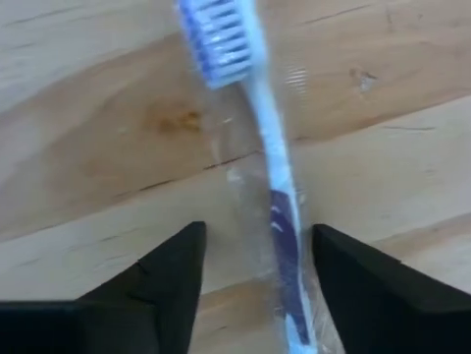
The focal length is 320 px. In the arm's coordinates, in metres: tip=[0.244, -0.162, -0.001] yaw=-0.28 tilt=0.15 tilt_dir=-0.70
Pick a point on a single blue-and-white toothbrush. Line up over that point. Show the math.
Single blue-and-white toothbrush: pixel (280, 177)
Going straight down, the gripper lands at: (258, 235)
Offset right in the image ≈ 0.005 m
Offset up in the image ≈ 0.023 m
Image right, in the arm's axes = (cos(yaw), sin(yaw)) = (cos(-0.28), sin(-0.28)) = (0.961, -0.276)
Image up, in the arm's axes = (-sin(yaw), cos(yaw)) = (0.276, 0.961)
Move = offset right × image right + offset up × image up = 0.005 × (0.961, -0.276) + 0.023 × (0.276, 0.961) = (0.011, 0.021) m
Target = tip + move = (0.244, -0.162) + (0.011, 0.021) = (0.255, -0.141) m
Length of the move = √(0.011² + 0.021²) = 0.024 m
Lined up before the move (within 0.02 m)? 0.024 ≥ 0.02, so no
